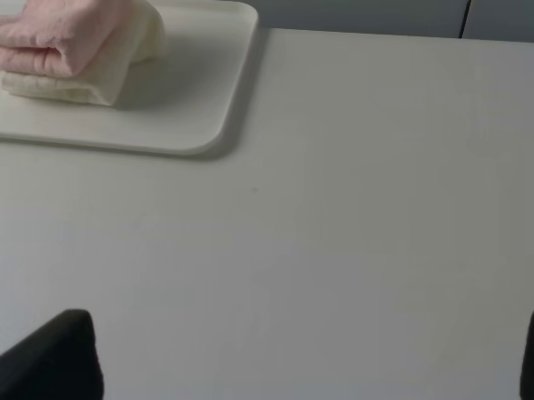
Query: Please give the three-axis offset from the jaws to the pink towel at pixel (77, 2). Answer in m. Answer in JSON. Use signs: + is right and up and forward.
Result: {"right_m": -0.170, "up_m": 0.034, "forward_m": 0.394}
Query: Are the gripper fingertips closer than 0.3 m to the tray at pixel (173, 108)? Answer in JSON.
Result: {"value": false}
